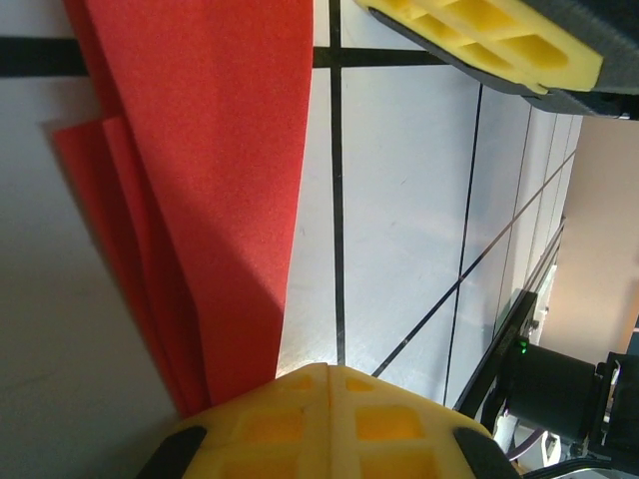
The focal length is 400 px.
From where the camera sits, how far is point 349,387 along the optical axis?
80 mm

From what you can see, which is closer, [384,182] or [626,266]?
[384,182]

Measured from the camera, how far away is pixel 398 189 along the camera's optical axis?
0.120 m

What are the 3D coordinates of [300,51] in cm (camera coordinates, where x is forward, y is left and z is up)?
(6.9, 0.3, 3.4)

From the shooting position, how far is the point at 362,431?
7.2cm

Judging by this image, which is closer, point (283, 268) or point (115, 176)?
point (115, 176)

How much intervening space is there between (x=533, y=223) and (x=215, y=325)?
33.7 cm

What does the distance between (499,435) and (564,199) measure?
31.5 cm

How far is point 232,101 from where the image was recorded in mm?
62

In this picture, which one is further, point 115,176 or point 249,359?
point 249,359

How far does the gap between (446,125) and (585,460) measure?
10.82 inches

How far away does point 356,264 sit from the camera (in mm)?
109

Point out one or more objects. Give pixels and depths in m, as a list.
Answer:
- red paper [201,191]: 0.061 m

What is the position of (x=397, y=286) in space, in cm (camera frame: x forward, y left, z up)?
(13.6, -2.7, -1.5)

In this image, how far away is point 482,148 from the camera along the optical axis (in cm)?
17.7

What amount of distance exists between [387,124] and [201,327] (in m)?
0.072

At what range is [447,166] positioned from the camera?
14.8cm

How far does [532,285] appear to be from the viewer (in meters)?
0.422
